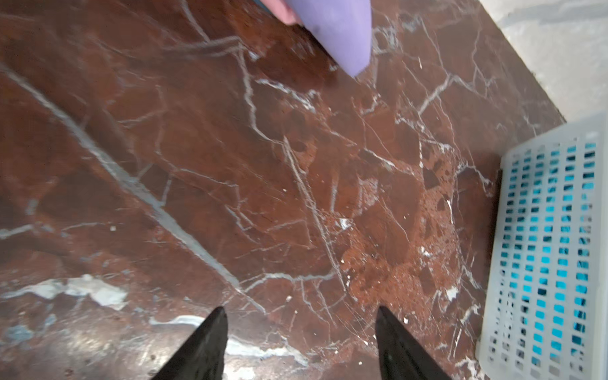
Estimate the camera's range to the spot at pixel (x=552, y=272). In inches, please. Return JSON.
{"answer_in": 9.3}
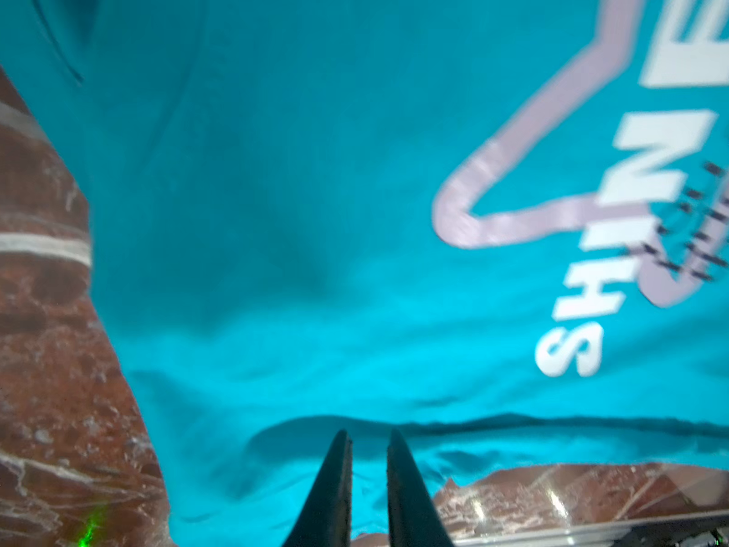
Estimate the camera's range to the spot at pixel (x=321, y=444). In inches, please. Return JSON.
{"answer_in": 5.7}
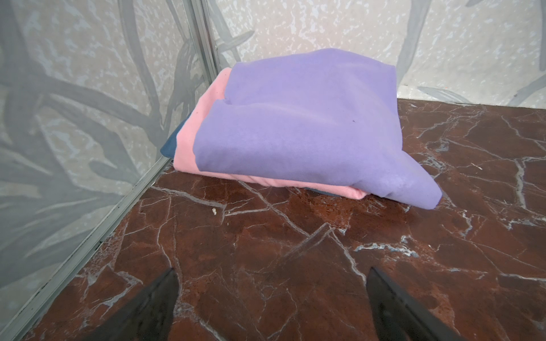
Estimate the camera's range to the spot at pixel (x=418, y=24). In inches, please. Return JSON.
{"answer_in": 12.5}
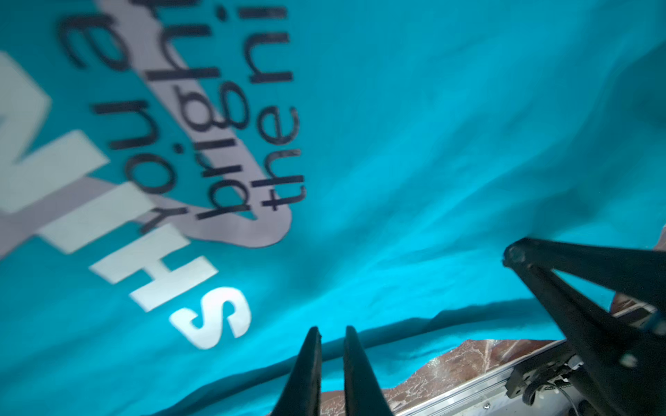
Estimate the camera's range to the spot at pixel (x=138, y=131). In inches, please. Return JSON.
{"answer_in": 2.7}
